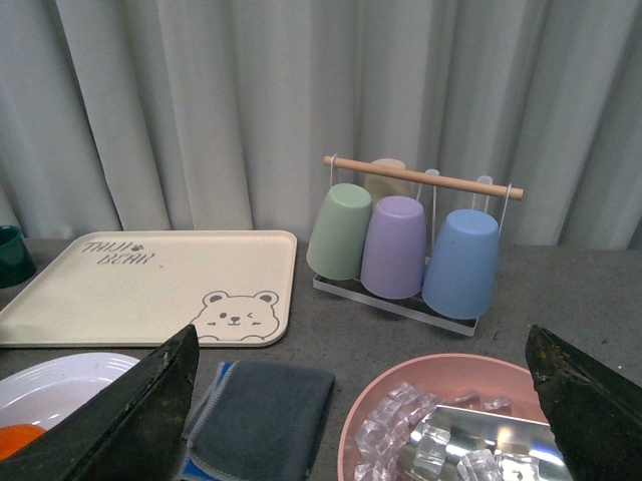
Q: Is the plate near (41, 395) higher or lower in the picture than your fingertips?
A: lower
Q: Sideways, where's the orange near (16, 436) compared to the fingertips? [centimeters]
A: left 25.4 cm
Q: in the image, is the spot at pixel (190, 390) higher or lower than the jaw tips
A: lower
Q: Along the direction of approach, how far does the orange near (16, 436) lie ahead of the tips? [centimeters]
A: 12.2 cm
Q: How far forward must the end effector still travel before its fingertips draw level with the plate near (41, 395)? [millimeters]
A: 191 mm
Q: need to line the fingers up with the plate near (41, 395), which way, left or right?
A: left
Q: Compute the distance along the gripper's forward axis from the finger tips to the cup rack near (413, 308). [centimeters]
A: 33.2 cm
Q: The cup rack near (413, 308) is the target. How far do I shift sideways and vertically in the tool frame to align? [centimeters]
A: right 11.0 cm, down 26.0 cm
